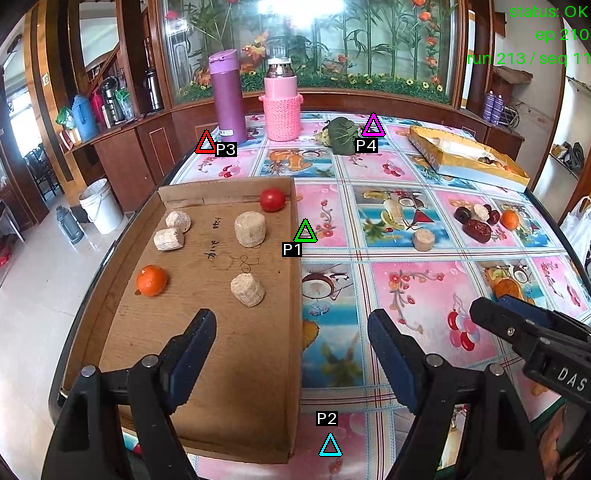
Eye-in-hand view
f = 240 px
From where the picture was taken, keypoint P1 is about 285 mm away.
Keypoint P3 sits 508 mm from the camera.
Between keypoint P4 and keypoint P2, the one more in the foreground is keypoint P2.
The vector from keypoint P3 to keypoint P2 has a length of 594 mm.
